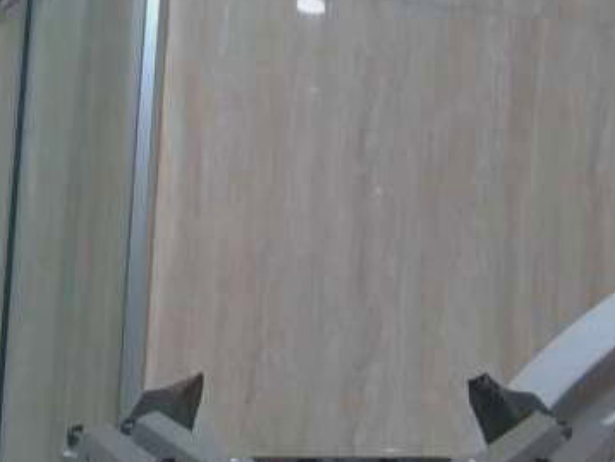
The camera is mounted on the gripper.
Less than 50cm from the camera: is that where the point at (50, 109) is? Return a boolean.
false

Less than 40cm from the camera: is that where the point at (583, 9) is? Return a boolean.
false

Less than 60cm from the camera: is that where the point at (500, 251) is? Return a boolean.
false

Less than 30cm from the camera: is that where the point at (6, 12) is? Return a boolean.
false

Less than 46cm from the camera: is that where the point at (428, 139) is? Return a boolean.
false

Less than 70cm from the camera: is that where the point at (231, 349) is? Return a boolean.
false

